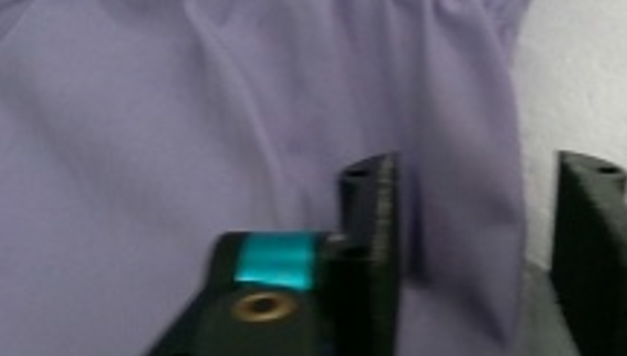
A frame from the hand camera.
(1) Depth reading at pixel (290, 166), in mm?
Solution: The picture puts pixel (290, 166) at a depth of 113 mm.
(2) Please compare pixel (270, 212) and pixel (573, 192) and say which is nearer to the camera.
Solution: Comparing pixel (270, 212) with pixel (573, 192), the nearer to the camera is pixel (573, 192).
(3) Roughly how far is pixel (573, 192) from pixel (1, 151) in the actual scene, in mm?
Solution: A string stretched from pixel (573, 192) to pixel (1, 151) would measure 109 mm.
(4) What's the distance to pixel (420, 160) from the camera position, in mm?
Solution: Measured from the camera, pixel (420, 160) is 105 mm away.
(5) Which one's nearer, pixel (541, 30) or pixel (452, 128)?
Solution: Looking at pixel (541, 30) and pixel (452, 128), what sits nearer the lens is pixel (452, 128).
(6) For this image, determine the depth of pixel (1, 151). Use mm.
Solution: The distance from the camera to pixel (1, 151) is 136 mm.
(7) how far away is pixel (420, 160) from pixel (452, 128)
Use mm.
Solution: The distance separating pixel (452, 128) and pixel (420, 160) is roughly 8 mm.
